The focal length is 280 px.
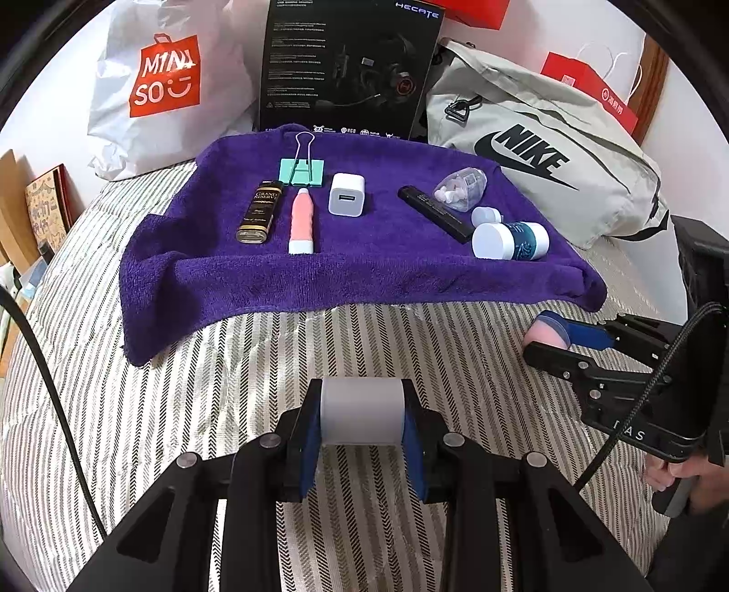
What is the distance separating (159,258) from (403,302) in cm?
14.6

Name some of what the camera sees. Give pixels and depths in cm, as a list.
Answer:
- white cylinder (361, 413): 9.9 cm

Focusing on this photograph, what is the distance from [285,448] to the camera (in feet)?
0.250

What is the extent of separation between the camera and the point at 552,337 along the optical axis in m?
0.162

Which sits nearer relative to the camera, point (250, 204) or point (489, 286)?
point (489, 286)

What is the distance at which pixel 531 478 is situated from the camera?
0.057 metres

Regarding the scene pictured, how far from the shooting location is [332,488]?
0.110m

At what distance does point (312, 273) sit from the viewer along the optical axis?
0.465ft

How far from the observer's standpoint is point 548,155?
244 millimetres

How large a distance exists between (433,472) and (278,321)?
11.9 centimetres

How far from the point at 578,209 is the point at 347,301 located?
1.065 ft

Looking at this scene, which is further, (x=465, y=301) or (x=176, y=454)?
(x=465, y=301)

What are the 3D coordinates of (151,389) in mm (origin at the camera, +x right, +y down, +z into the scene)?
(-115, 40, 119)

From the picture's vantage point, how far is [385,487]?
11.4cm

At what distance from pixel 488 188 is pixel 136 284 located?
0.346 metres

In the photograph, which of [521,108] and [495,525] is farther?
[521,108]

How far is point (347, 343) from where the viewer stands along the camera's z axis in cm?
15.8

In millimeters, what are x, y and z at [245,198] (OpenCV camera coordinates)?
(-100, -103, 214)
